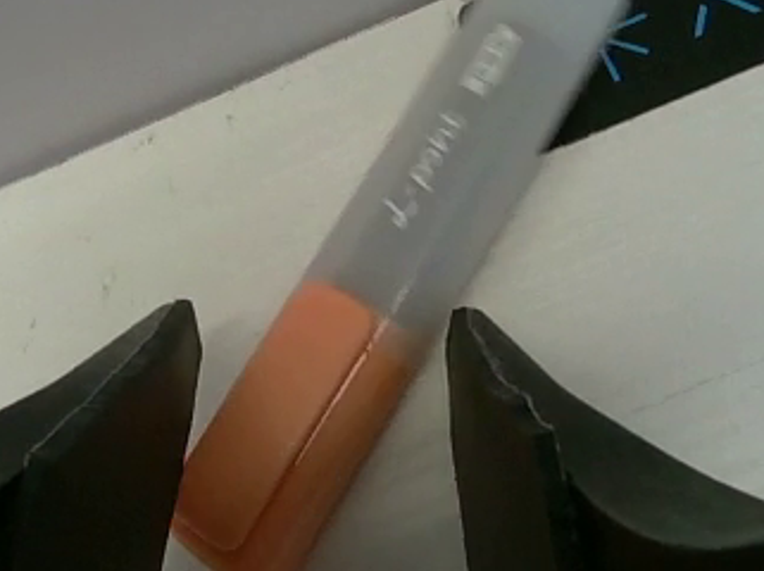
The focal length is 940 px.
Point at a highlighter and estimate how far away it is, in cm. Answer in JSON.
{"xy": [272, 465], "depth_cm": 14.2}
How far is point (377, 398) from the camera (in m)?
0.147
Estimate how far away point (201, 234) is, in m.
0.171
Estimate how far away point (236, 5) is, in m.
0.170
